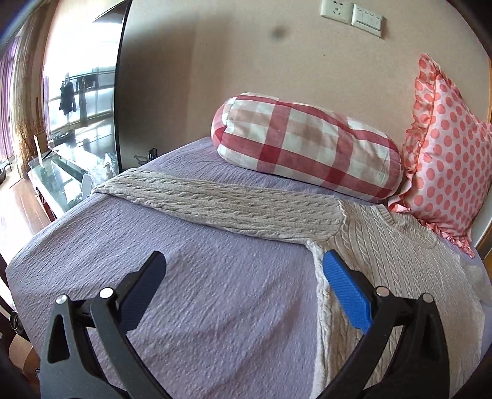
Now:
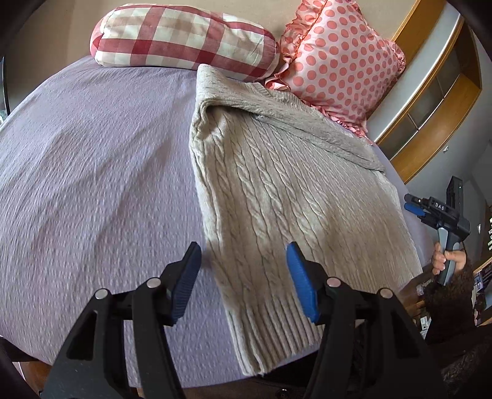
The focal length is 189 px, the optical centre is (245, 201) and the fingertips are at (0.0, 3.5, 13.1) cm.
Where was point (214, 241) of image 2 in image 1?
out of view
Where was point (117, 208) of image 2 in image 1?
[235, 372]
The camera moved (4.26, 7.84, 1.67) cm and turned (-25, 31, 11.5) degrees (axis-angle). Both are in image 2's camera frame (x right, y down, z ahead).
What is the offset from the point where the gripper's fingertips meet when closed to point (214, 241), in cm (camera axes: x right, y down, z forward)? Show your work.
In image 1: out of view, so can't triangulate
Depth ≈ 12.5 cm
Right of the camera = (x - centre x) * depth / focal length = (214 - 245) * 12.5 / 189 = -2.1 cm
Down from the camera = (y - centre y) * depth / focal length = (241 - 201) * 12.5 / 189 = 2.6 cm
Offset = (right, down, depth) - fingertips = (-2.1, 2.6, 12.5) - (0.0, 3.5, 13.1) = (-2.1, -0.9, -0.6) cm
If I closed now, would that point be between the fingertips? maybe
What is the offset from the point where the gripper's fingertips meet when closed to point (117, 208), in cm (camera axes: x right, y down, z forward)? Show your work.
In image 1: (235, 372)
Lens distortion: too large to triangulate
Depth ≈ 11.5 cm
Right of the camera ≈ -9.4 cm
Down from the camera ≈ 0.5 cm
Offset = (right, down, depth) - fingertips = (-9.4, 0.5, 11.5) - (0.0, 3.5, 13.1) = (-9.4, -3.0, -1.6) cm
If I closed now, would that point be between the fingertips? no
